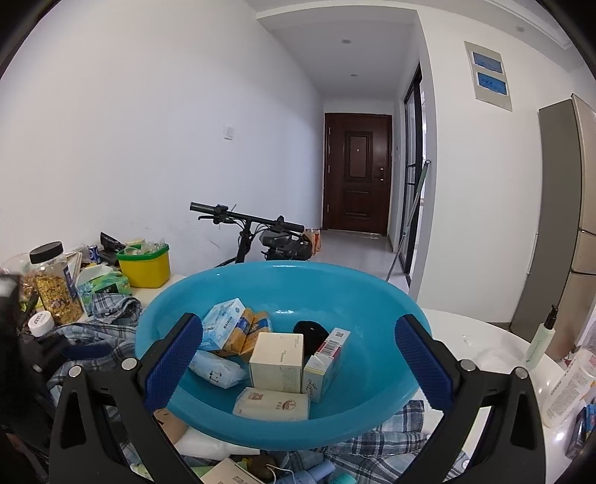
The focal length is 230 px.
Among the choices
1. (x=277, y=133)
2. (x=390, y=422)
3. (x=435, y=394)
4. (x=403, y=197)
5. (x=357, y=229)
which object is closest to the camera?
(x=435, y=394)

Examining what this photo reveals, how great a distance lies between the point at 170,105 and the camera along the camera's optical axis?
777 mm

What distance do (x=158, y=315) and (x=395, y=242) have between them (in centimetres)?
341.6

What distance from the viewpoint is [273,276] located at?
40.6 cm

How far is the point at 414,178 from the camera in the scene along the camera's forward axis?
2.279 meters

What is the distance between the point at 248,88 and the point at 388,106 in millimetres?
3053

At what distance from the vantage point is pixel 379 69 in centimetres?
208.6

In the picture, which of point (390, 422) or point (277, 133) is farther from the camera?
point (277, 133)

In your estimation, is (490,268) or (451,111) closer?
(451,111)

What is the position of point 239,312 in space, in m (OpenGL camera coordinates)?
(-0.085, -0.094, -0.325)

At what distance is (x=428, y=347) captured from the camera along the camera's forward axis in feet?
0.254

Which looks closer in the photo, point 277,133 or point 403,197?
point 277,133

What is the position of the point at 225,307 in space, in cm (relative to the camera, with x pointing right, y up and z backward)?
(-10.7, -8.9, -32.6)

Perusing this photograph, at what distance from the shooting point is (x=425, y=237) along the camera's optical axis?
139.0 centimetres

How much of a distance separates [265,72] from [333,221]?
3047mm

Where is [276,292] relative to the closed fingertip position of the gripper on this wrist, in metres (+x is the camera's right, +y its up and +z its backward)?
(-0.035, -0.041, -0.270)

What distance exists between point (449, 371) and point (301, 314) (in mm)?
333

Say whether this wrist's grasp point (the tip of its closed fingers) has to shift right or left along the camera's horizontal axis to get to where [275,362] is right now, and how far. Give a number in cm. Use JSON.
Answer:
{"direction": "left", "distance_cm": 2.4}

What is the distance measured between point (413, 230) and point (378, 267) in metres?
0.652

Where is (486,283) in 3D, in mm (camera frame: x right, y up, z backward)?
(1348, -248, -1196)

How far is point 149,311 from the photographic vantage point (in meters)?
0.230

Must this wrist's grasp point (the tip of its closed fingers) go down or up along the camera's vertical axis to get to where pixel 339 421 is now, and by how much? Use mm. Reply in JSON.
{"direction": "down", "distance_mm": 76}

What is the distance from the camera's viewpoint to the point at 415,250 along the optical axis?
2.313 meters

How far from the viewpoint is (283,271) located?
408mm

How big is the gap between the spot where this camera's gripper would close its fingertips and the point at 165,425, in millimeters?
167

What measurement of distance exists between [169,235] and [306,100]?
2.626 meters

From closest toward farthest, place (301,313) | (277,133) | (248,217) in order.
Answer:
1. (301,313)
2. (248,217)
3. (277,133)
